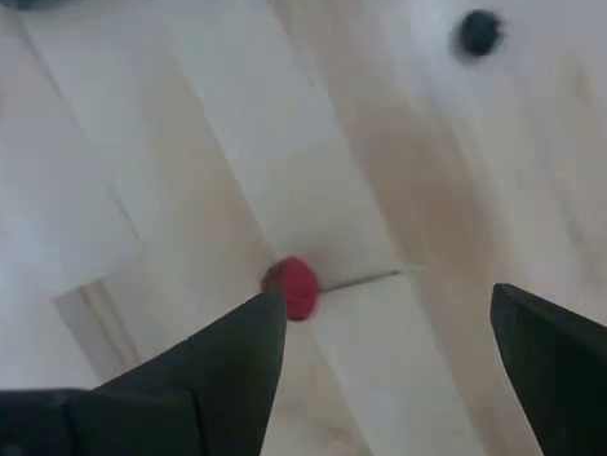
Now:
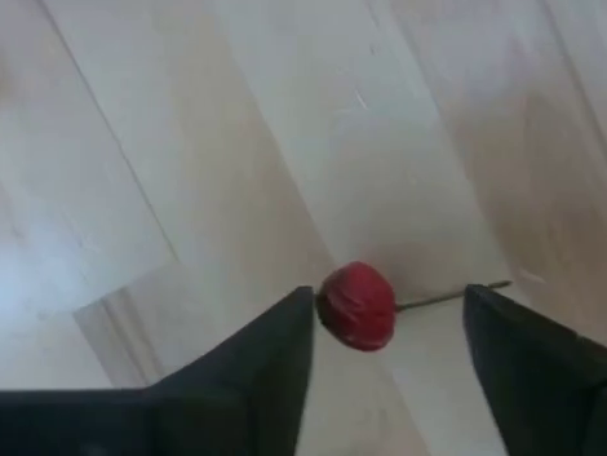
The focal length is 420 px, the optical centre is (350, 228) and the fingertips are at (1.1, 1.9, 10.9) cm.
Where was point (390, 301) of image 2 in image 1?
[315, 285]
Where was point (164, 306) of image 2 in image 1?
[136, 295]
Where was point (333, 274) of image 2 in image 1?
[274, 266]
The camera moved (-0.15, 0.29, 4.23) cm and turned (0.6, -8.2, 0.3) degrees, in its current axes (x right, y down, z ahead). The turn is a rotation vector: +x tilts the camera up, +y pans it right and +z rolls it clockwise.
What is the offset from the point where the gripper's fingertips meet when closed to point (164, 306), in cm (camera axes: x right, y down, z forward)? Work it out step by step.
In image 1: (136, 295)
Lens distortion: small
Corrected for the turn = (136, 295) rotated by (-0.6, 8.2, -0.3) degrees = (207, 296)
Parallax in x = 207 - 164 = 43 px
Pixels from centre = 207 - 350 = -143 px
Depth = (focal length * move right - pixels from centre * move ahead) / parallax = (420 * (-0.15) - (-143) * 4.23) / 43 = (-63 - (-604.89)) / 43 = 541.89 / 43 = 12.6 cm
Right of the camera = (x - centre x) * depth / focal length = (164 - 350) * 12.6 / 420 = -5.6 cm
Down from the camera = (y - centre y) * depth / focal length = (306 - 228) * 12.6 / 420 = 2.3 cm
From the fingertips = (right, down, depth) - fingertips = (-5.6, 2.3, 12.6) - (1.1, 1.9, 10.9) = (-6.7, 0.4, 1.7) cm
Would closing now pinch that exact spot? no
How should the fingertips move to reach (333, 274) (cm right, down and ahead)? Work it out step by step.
In image 1: (274, 266)
Lens distortion: small
Corrected for the turn = (274, 266) rotated by (-0.6, 8.2, -0.3) degrees = (335, 270)
Parallax in y = 270 - 274 = -4 px, too small to triangulate
Depth by eye ≈ 11.5 cm
Right of the camera = (x - centre x) * depth / focal length = (333 - 350) * 11.5 / 420 = -0.5 cm
Down from the camera = (y - centre y) * depth / focal length = (274 - 228) * 11.5 / 420 = 1.3 cm
From the fingertips = (right, down, depth) - fingertips = (-0.5, 1.3, 11.5) - (1.1, 1.9, 10.9) = (-1.6, -0.6, 0.6) cm
Would closing now pinch that exact spot? maybe
